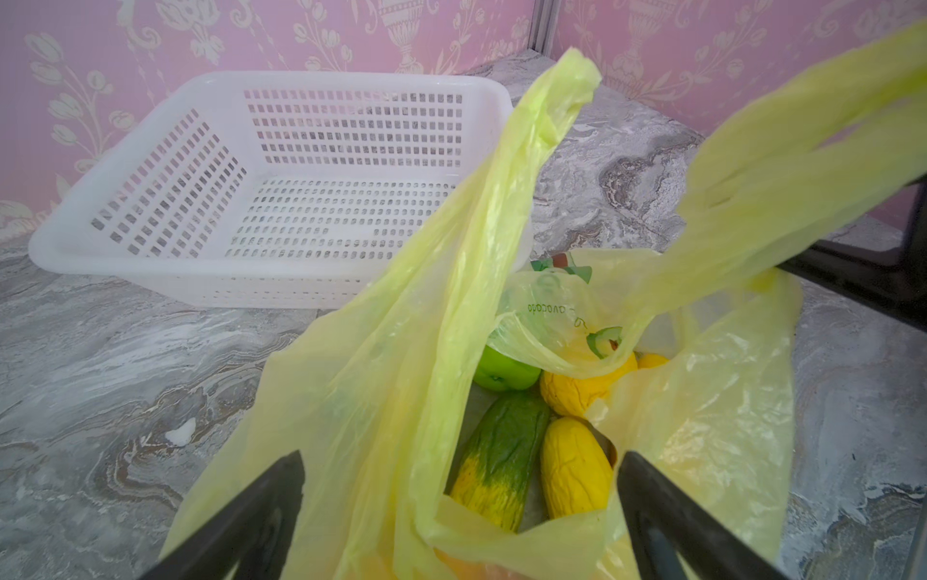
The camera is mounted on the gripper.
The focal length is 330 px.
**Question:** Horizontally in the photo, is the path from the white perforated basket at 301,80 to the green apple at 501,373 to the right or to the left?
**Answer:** right

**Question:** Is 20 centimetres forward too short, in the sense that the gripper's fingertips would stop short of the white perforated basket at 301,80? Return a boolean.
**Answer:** true

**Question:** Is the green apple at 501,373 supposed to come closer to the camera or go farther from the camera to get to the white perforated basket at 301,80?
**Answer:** farther

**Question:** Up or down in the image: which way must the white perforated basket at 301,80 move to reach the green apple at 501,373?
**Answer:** down

